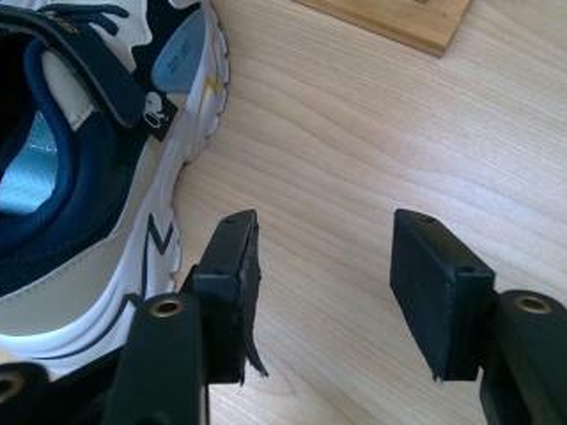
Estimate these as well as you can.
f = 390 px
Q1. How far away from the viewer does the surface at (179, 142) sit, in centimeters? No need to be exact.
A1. Relative to the camera, the surface at (179, 142) sits at a depth of 19 centimeters.

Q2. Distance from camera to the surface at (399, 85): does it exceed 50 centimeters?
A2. no

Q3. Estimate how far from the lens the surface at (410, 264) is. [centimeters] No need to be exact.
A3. The surface at (410, 264) is at a depth of 9 centimeters.

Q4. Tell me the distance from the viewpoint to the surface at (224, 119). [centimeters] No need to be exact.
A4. The distance from the camera to the surface at (224, 119) is 22 centimeters.

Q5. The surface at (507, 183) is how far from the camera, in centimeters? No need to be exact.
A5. The surface at (507, 183) sits 18 centimeters from the camera.

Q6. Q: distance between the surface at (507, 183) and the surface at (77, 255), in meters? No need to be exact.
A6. The segment joining the surface at (507, 183) and the surface at (77, 255) has a length of 0.19 meters.

